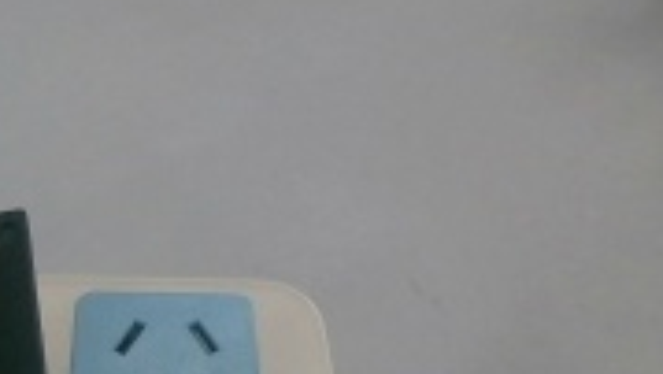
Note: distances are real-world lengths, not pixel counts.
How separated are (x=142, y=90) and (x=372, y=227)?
8.3cm

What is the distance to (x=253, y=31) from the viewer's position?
0.28 m

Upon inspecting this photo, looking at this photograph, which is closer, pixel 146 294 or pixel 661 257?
pixel 146 294

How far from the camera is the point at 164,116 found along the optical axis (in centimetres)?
24.2

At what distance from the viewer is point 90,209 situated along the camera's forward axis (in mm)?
212

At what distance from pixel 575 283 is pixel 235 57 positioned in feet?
0.43

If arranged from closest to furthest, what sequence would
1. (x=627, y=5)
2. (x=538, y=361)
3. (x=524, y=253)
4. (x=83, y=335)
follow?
(x=83, y=335) < (x=538, y=361) < (x=524, y=253) < (x=627, y=5)

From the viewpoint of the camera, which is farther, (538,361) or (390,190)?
(390,190)

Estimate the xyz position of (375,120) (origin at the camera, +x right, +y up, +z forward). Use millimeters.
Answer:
(14, 22, 262)

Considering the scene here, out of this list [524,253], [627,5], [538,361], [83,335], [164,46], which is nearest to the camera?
[83,335]

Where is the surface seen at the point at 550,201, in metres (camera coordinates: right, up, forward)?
(0.069, -0.005, 0.251)

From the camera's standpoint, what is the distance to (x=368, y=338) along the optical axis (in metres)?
0.20

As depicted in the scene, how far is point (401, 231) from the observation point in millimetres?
229

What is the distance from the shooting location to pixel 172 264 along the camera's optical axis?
0.20m

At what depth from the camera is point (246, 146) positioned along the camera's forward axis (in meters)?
0.24

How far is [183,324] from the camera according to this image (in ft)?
0.52

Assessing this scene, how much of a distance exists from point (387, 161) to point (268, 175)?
0.127 ft

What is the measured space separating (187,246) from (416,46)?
130 mm

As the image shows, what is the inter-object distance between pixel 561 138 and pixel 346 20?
90mm

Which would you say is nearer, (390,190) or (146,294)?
(146,294)

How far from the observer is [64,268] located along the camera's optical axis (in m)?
0.20

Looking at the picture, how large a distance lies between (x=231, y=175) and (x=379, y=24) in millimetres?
103

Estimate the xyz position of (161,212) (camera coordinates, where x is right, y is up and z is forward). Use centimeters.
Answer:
(-4.5, -0.7, 21.6)
